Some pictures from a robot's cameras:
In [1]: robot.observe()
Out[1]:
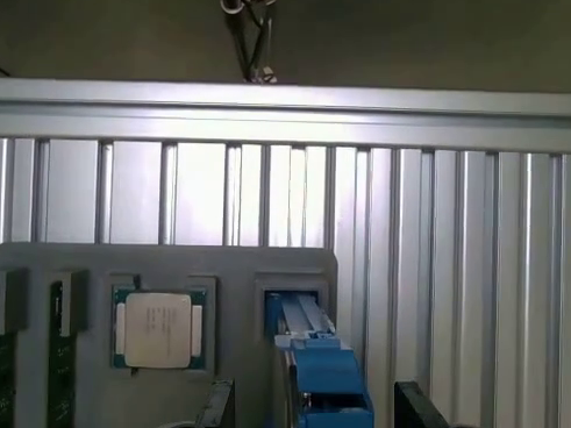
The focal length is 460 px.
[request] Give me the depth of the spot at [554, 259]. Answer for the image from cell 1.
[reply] 0.284 m.
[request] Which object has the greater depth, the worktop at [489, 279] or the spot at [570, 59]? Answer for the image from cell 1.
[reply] The spot at [570, 59].
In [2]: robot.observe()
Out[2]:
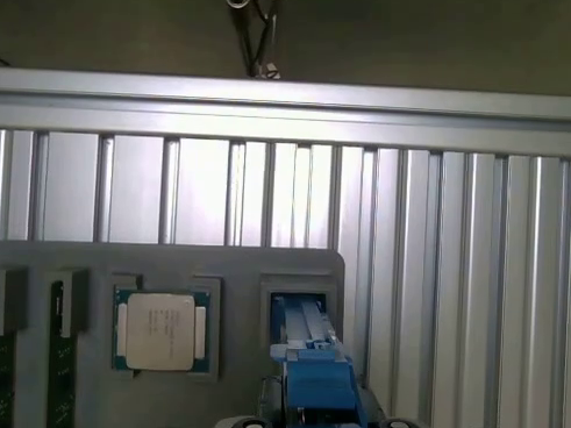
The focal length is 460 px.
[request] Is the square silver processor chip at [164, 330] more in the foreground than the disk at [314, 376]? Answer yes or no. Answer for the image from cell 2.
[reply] No
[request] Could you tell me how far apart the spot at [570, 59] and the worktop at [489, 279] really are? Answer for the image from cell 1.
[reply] Approximately 1.133 m.
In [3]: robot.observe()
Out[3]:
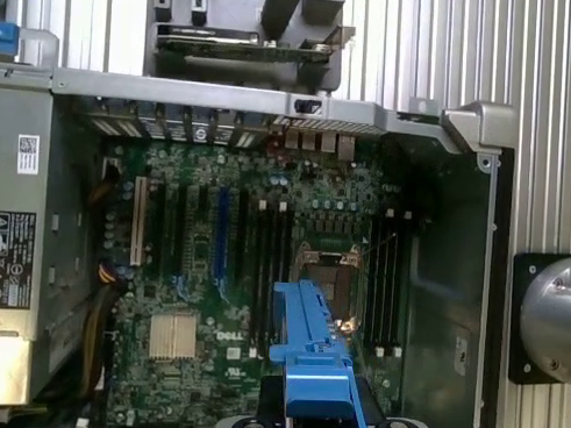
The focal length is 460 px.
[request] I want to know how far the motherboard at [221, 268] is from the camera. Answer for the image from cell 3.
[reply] About 0.462 m from the camera.
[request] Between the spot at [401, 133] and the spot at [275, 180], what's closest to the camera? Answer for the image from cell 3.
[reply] The closer one is the spot at [401, 133].
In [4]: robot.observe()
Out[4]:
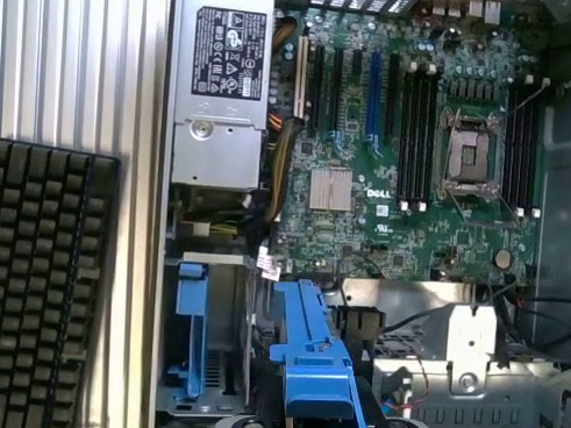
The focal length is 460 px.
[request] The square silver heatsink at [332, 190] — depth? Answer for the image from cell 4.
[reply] Roughly 0.487 m.
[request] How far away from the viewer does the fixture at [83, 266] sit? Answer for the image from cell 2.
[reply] Close to 0.261 m.
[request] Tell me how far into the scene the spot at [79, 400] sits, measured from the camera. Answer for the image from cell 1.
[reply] The camera is 0.264 m from the spot at [79, 400].
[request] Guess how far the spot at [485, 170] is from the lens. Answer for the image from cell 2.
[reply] 0.279 m from the camera.
